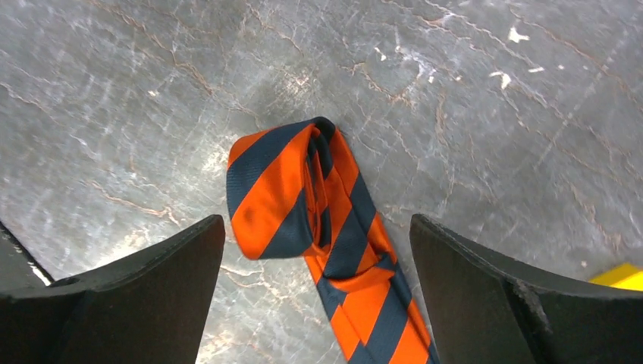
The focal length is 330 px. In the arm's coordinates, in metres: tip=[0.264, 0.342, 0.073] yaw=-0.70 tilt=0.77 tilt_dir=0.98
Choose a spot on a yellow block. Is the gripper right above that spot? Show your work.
Yellow block: pixel (623, 278)
Going straight down, the gripper lands at: (323, 205)
Error right in the image ≈ 0.172 m
Error up in the image ≈ -0.043 m
Image right, in the arm's axes = (cos(yaw), sin(yaw)) = (cos(-0.70), sin(-0.70)) = (0.765, -0.644)
Image up, in the arm's axes = (-sin(yaw), cos(yaw)) = (0.644, 0.765)
Move = error right × image right + error up × image up = 0.172 × (0.765, -0.644) + (-0.043) × (0.644, 0.765) = (0.104, -0.144) m
New position = tip + move = (0.264, 0.342) + (0.104, -0.144) = (0.368, 0.198) m
Distance to move = √(0.104² + (-0.144)²) = 0.178 m
Lined up (within 0.02 m)? 0.178 ≥ 0.02, so no
